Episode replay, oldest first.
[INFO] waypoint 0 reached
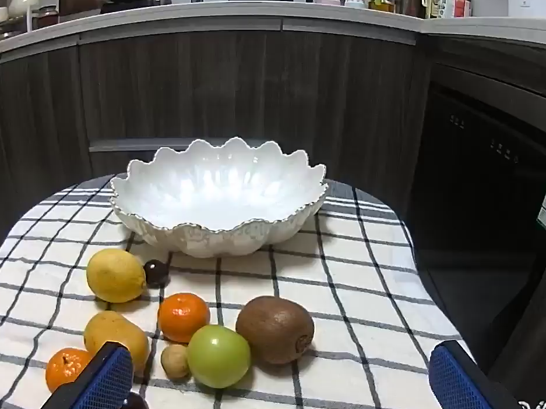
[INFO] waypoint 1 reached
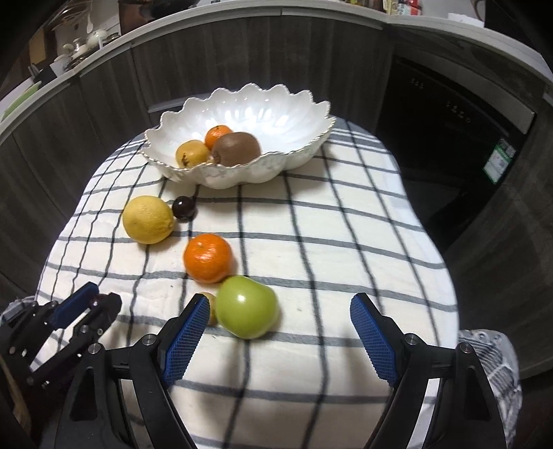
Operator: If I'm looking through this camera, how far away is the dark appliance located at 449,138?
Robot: 34 centimetres
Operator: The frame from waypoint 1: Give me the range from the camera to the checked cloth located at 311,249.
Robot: 22 centimetres
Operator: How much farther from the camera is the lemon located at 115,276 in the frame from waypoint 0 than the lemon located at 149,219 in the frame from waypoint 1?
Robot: 13 centimetres
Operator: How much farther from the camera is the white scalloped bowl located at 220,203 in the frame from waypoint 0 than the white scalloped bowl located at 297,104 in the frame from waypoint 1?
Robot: 21 centimetres
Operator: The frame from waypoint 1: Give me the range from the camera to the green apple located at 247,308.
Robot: 14 centimetres
